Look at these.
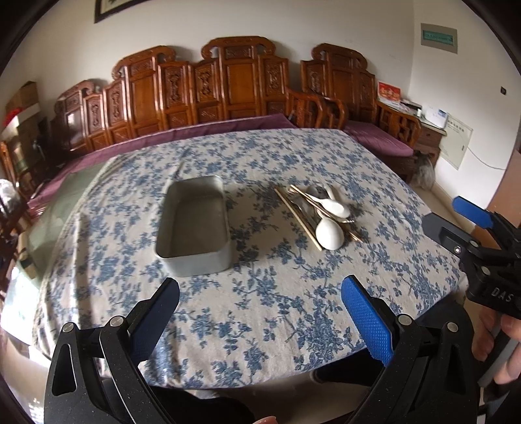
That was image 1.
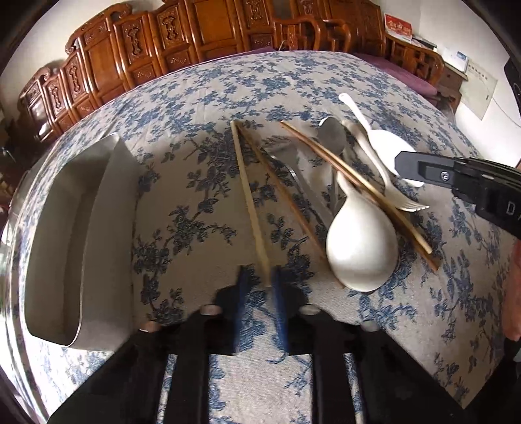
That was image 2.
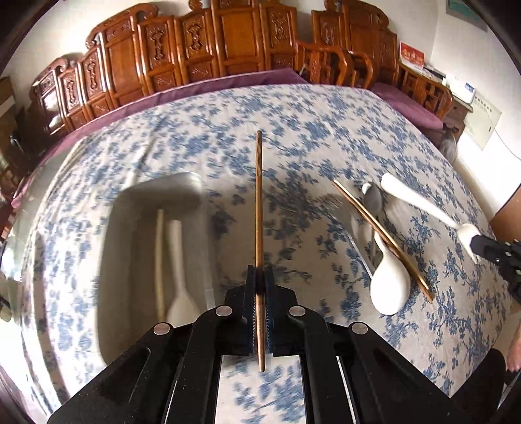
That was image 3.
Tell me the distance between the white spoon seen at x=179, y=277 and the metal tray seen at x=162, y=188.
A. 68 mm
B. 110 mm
B
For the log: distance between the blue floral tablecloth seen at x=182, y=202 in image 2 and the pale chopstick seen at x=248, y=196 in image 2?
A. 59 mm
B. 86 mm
A
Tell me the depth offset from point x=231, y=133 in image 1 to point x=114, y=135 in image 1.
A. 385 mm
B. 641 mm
A
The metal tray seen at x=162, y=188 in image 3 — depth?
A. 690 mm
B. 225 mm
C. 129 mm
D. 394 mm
B
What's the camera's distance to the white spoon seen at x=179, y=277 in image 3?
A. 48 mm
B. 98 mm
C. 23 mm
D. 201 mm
D
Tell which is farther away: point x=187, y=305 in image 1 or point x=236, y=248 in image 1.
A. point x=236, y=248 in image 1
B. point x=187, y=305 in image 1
A
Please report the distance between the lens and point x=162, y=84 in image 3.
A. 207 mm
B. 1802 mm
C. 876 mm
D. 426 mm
C
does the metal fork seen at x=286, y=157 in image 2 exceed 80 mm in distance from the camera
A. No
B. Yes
B
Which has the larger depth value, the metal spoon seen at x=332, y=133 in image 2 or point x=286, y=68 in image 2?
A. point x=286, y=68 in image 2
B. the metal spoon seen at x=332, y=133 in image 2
A
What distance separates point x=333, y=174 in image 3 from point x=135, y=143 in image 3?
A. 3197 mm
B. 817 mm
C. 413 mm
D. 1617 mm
C
